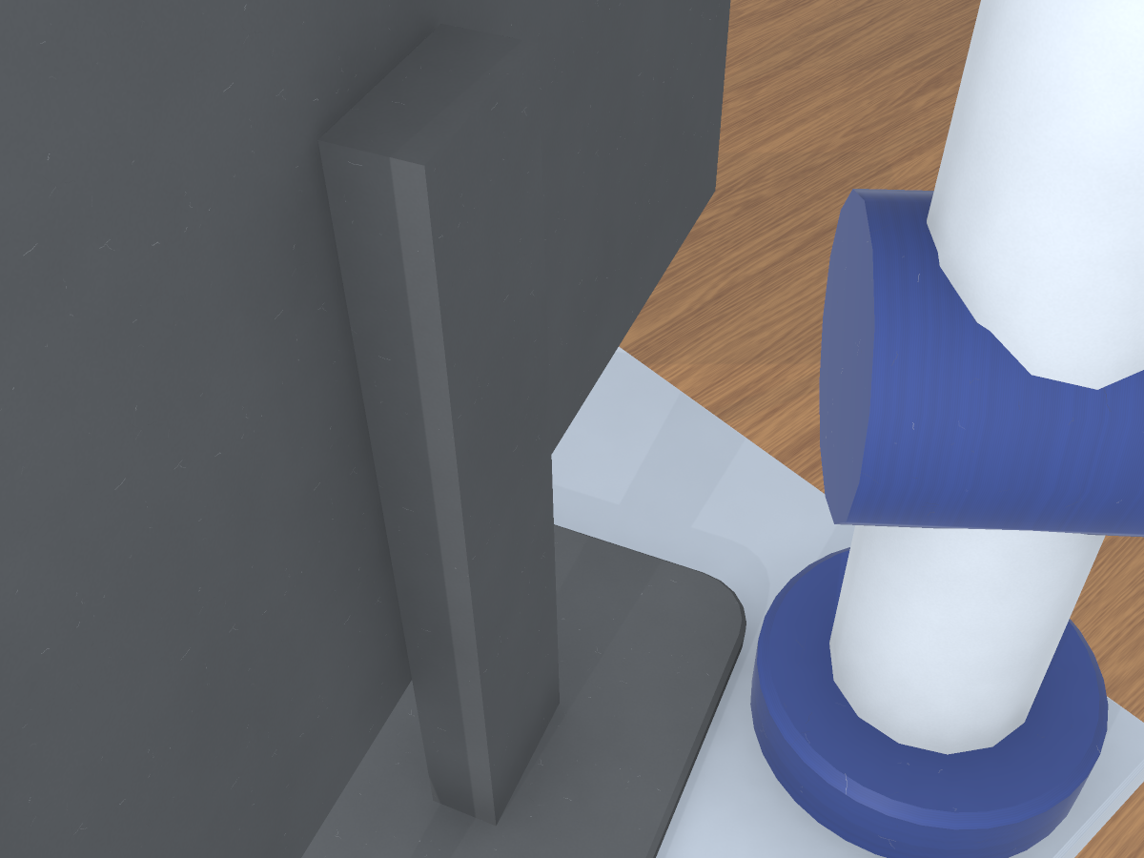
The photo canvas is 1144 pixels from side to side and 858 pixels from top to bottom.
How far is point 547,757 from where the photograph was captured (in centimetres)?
46.4

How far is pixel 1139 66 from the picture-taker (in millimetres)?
249

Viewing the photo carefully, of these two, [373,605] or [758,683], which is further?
[758,683]

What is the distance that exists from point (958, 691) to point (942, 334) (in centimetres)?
14.9

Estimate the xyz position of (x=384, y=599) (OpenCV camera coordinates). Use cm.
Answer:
(-5.4, 4.9, 36.6)

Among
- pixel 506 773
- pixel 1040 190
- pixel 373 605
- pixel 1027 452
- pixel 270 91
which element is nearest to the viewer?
pixel 270 91

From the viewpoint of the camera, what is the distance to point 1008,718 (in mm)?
427

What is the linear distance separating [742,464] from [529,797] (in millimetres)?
197

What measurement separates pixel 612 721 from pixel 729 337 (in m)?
1.59

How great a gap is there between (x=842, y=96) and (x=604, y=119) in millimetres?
2264

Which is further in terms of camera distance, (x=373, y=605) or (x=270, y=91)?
(x=373, y=605)

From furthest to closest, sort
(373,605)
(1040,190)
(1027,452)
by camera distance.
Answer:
(373,605), (1027,452), (1040,190)

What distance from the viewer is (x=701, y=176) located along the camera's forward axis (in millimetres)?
565

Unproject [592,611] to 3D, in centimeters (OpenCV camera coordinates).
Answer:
(0.8, 7.4, 51.1)

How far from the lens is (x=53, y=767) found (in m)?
0.24

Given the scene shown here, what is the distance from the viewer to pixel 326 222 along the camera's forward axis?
27.8cm

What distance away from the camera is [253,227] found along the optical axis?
0.25 metres

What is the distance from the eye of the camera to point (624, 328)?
0.52 metres

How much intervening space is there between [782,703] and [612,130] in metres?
0.21

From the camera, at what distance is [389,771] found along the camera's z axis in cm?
46.1

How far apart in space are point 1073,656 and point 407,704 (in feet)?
0.81

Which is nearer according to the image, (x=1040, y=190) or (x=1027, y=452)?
(x=1040, y=190)

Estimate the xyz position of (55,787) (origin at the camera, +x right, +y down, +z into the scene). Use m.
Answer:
(-0.099, 0.069, 0.243)
